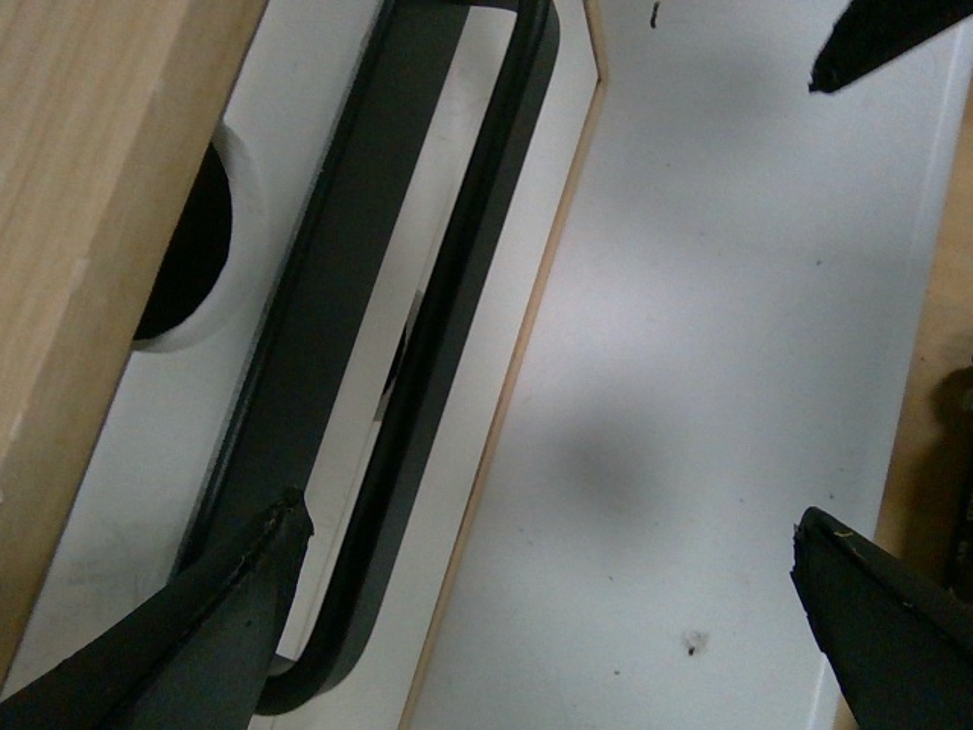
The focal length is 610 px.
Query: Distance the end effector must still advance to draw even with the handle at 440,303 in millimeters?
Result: Roughly 37 millimetres.
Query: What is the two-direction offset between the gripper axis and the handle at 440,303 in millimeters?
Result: Shift it 18 millimetres left and 20 millimetres up.
